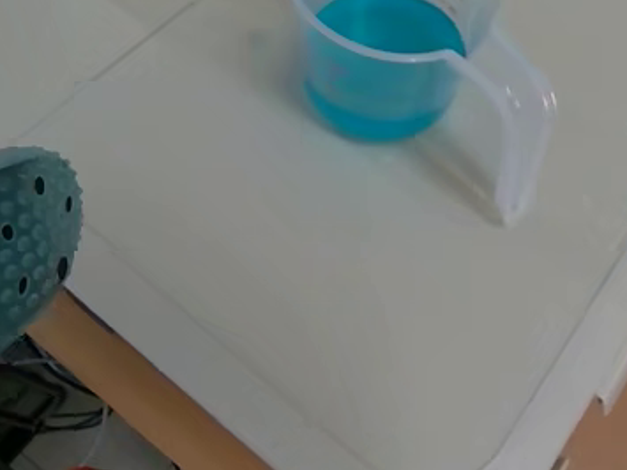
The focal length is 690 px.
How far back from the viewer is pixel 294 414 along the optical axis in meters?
0.292

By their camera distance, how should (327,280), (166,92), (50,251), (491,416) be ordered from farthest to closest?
(166,92) > (327,280) > (491,416) > (50,251)

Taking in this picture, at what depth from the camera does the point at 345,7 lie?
0.331 meters

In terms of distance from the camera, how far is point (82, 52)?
1.176ft

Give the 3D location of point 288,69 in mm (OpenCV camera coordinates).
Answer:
(-12, -85, 355)

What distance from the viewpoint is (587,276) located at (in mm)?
312

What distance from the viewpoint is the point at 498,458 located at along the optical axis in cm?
28.4

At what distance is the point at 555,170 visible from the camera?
0.333m

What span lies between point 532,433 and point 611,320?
64 mm

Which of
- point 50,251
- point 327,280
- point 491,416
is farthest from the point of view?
point 327,280

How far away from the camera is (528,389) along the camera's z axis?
294 mm

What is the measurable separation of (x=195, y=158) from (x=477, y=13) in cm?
14.7

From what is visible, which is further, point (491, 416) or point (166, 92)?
point (166, 92)

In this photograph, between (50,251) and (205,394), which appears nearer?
(50,251)

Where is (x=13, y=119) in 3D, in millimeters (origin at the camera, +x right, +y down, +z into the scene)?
(-139, -55, 343)

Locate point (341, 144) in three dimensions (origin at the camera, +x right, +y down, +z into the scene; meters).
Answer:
(0.014, -0.045, 0.339)

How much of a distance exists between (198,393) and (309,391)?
0.145 feet

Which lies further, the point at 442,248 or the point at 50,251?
the point at 442,248

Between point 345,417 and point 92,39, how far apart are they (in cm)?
22.5

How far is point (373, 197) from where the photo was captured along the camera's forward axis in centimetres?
32.9

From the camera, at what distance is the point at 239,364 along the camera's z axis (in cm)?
30.0

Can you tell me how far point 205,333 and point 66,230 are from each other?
0.642 feet

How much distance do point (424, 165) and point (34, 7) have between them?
0.217 m
